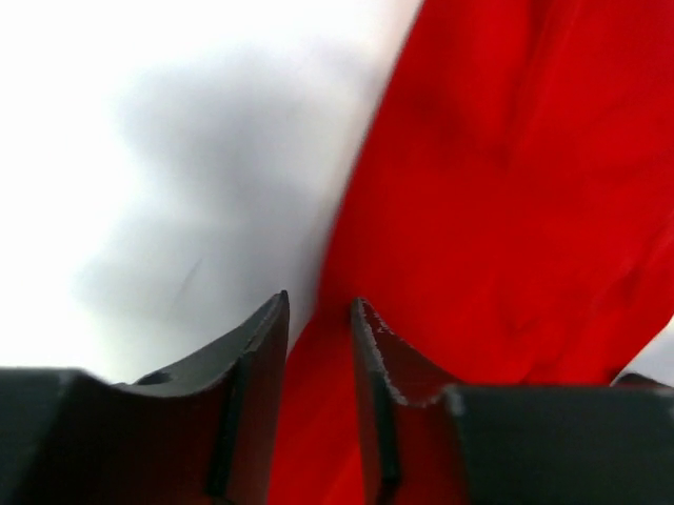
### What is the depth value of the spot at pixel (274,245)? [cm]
~14.9 centimeters

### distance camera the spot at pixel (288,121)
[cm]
~13.6 centimeters

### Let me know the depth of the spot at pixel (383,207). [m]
~0.159 meters

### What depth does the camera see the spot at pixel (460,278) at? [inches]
~7.3 inches

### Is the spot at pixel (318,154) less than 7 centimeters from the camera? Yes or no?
no

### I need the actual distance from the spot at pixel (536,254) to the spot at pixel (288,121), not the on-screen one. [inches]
~5.4 inches

